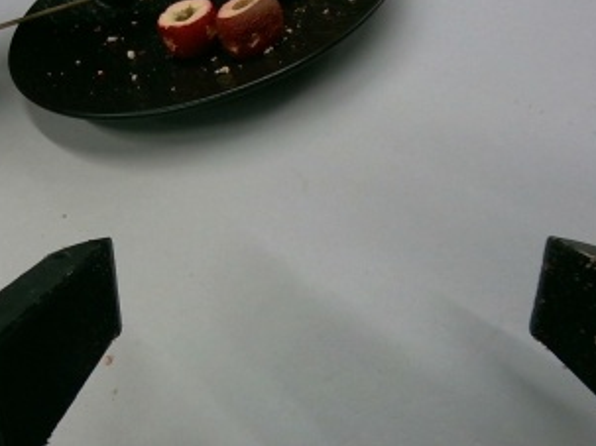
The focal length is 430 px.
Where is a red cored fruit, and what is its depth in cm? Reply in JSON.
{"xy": [248, 20], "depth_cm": 18.0}
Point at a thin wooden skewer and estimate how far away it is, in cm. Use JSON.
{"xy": [83, 0], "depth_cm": 25.7}
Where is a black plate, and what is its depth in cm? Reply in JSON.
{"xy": [93, 67], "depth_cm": 21.3}
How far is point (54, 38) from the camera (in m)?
0.234
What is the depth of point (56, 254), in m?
0.081
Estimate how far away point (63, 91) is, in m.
0.196
